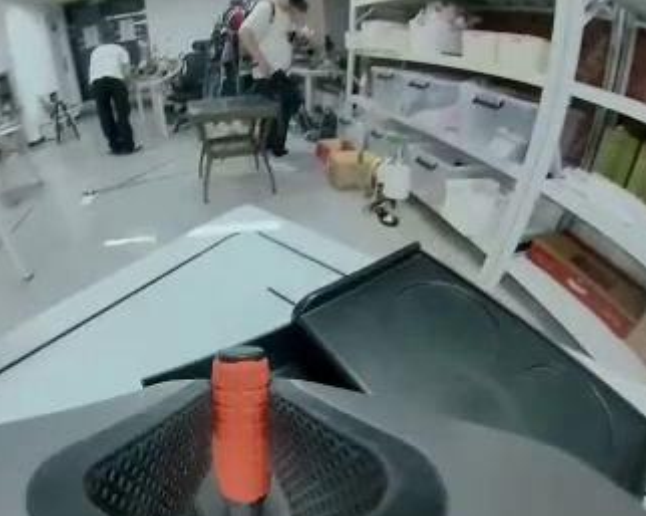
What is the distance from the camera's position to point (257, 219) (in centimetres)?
44.9

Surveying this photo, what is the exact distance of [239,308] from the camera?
0.315 m

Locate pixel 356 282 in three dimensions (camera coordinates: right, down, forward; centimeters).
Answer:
(2.6, 1.9, 24.1)

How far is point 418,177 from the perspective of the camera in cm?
199.1

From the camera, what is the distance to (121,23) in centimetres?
424.8

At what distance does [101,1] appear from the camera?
3.813 meters

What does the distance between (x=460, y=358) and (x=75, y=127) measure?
18.271 ft

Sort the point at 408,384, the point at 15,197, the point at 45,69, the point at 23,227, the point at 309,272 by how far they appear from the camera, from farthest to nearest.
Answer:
the point at 45,69, the point at 15,197, the point at 23,227, the point at 309,272, the point at 408,384

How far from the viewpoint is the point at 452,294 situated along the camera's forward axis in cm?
25.4

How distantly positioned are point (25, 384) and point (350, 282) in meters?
0.310

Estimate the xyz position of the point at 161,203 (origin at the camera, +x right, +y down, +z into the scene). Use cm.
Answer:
(-125.7, -42.0, 212.2)

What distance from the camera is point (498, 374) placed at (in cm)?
20.0

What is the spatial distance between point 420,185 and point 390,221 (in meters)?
0.313

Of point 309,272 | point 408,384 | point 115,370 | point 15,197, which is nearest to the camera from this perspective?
point 408,384

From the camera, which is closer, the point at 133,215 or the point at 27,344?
the point at 27,344

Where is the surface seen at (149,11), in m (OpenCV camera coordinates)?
(-3.262, -5.081, 4.305)

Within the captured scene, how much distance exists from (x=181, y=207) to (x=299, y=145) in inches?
68.11

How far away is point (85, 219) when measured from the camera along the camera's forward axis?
185.1 cm

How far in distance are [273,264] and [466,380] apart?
0.821ft

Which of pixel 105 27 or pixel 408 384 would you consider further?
pixel 105 27

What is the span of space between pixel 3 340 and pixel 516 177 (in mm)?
1796

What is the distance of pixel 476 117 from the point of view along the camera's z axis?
153.4cm

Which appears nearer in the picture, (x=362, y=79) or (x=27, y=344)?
(x=27, y=344)
